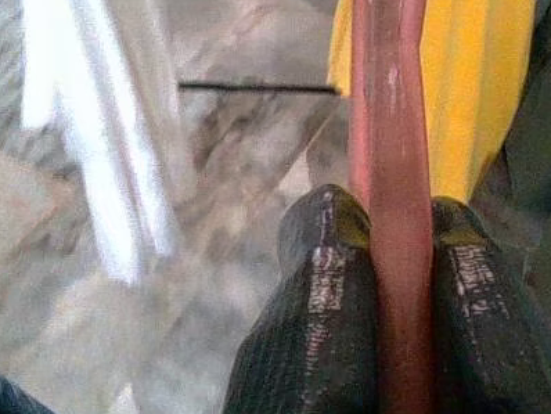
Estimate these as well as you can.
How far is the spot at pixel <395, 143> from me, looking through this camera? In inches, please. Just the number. 3.0
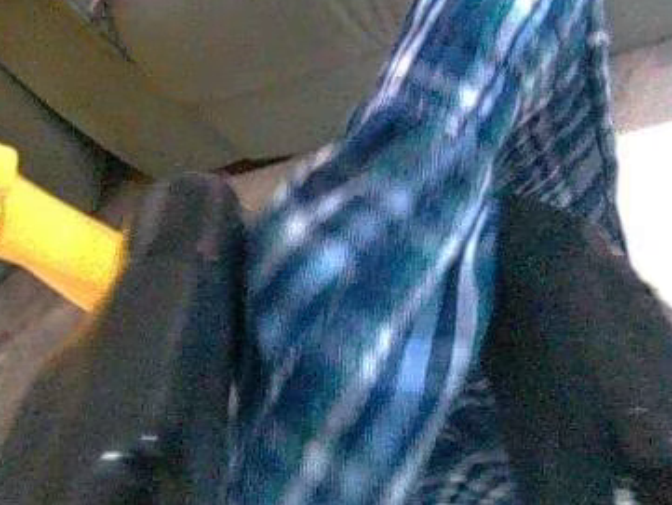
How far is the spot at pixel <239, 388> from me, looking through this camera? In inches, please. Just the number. 3.2
